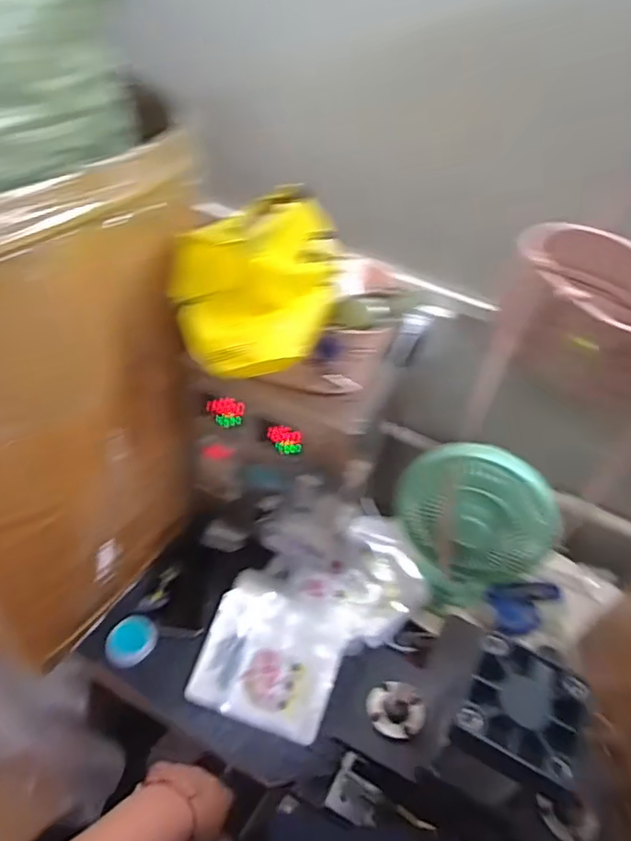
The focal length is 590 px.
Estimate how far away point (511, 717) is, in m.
0.469
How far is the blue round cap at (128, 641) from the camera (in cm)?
88.3
